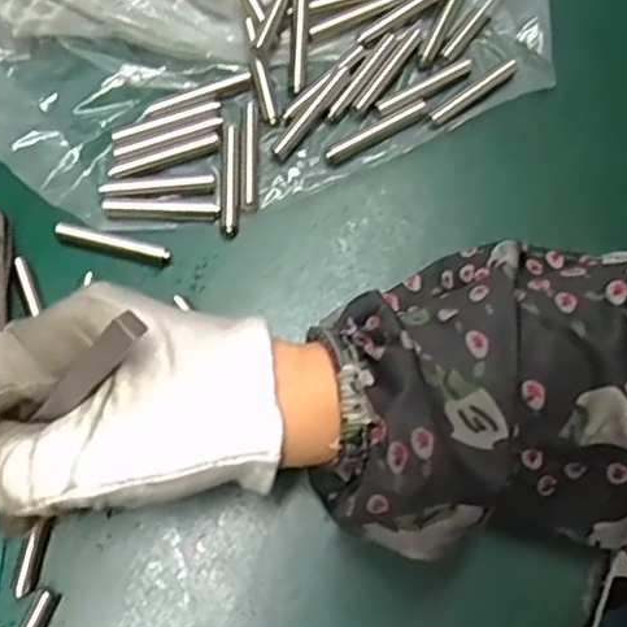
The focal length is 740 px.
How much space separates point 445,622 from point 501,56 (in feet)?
0.77

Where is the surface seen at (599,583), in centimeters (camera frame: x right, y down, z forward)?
(9.8, 9.3, 26.6)

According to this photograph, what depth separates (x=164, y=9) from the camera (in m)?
0.31

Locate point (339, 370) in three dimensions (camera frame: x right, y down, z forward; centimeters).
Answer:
(0.7, 1.7, 22.2)

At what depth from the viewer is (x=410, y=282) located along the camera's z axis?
0.29 metres

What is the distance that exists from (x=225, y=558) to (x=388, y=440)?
0.311 ft

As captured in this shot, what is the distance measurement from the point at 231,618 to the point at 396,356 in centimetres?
11.7

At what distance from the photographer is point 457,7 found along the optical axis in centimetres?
32.6

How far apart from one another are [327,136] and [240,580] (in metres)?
0.18

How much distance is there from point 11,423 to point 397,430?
11.2 centimetres

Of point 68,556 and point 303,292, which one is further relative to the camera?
point 303,292

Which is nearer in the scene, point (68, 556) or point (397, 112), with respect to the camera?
point (68, 556)

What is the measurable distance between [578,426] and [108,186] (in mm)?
200

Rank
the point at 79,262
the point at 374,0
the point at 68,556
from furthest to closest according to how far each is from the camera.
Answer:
the point at 374,0, the point at 79,262, the point at 68,556

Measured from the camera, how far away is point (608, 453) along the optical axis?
0.755 ft

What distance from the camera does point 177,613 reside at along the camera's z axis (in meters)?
0.26

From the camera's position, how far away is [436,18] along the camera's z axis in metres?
0.33

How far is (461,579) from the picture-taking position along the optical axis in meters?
0.27

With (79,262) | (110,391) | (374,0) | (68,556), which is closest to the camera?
(110,391)

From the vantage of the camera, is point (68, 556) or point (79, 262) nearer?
point (68, 556)

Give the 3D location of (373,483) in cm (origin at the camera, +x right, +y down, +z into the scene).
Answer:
(1.6, 4.8, 21.2)

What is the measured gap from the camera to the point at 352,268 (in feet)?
0.99

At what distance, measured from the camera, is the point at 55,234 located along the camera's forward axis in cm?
29.7
